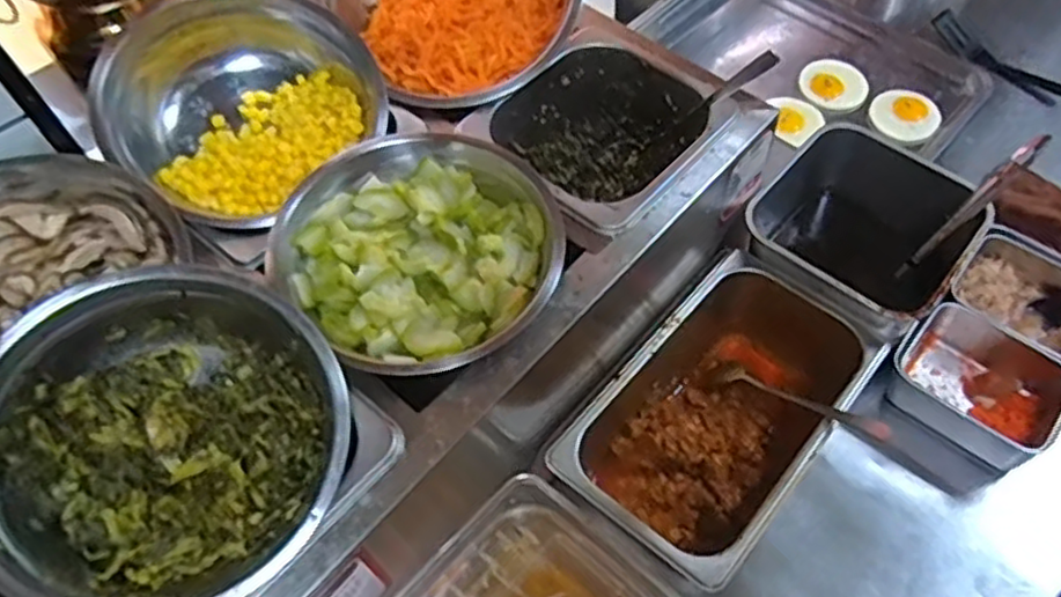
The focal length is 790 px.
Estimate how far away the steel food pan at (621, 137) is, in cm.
64.2
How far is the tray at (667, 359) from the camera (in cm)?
66.2
